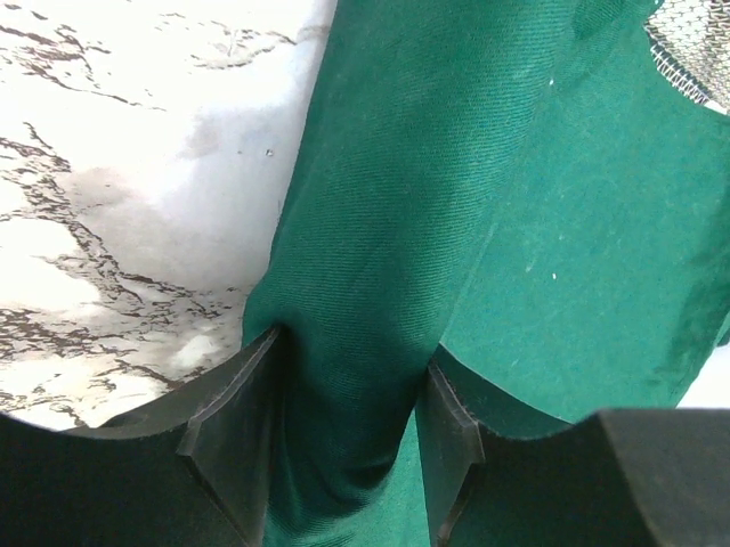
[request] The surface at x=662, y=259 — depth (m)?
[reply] The surface at x=662, y=259 sits about 0.287 meters away.
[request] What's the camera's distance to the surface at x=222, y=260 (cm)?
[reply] It's roughly 14.5 centimeters from the lens.
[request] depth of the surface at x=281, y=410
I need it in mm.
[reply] 137 millimeters, roughly.
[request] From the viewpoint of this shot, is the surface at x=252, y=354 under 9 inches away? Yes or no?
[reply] Yes
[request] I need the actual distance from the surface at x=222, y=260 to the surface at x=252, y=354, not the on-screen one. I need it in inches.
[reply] The distance is about 1.7 inches.
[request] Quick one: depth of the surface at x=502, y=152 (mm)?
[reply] That's 109 millimeters.
